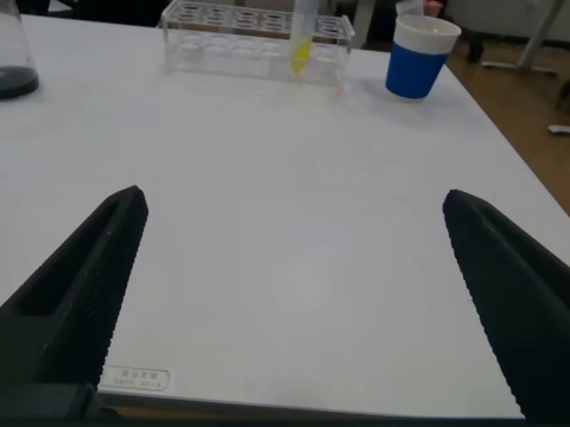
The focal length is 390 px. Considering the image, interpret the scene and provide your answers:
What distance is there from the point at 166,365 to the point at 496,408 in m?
0.20

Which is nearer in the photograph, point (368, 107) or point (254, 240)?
point (254, 240)

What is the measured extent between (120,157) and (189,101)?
0.429 ft

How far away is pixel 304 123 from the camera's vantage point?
0.45m

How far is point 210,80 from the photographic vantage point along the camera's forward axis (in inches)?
19.93

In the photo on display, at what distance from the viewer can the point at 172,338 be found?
23.6cm

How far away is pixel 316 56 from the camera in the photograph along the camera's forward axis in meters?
0.57

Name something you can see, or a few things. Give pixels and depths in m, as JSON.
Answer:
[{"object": "white table", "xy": [282, 203], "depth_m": 0.343}]

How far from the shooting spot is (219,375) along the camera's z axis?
0.732 feet

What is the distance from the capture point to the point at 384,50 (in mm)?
2919

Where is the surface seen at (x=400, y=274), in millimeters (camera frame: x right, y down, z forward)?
(88, 47, 299)

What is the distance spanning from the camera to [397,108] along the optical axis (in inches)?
19.85

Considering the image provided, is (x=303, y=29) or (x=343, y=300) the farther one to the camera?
(x=303, y=29)

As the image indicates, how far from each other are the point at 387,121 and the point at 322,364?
0.33 meters

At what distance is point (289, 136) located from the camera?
0.42 meters

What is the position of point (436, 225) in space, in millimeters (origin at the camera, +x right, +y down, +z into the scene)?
(133, 11, 346)

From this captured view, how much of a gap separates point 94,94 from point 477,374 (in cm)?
46.9
